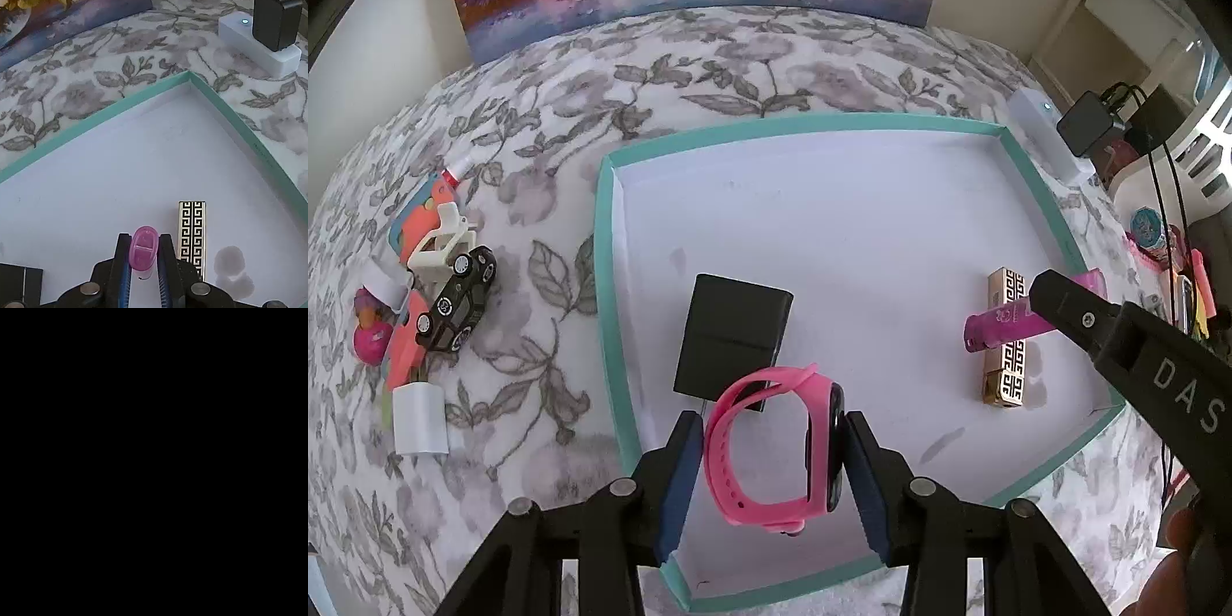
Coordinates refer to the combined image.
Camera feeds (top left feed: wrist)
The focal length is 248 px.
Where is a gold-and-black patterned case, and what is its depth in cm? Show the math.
Position in the image: (192, 234)
Edges: (178, 239), (205, 240)
Span in the image = sqrt((205 - 178)^2 + (240 - 239)^2) = 27 px
Physical span: about 2.0 cm
Depth = focal length * physical span / span in the image = 248 * 2.0 / 27 = 18.4 cm
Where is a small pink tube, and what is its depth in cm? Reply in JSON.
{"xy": [144, 248], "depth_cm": 10.9}
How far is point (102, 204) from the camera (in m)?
0.216
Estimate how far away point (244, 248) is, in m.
0.173
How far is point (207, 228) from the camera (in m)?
0.186
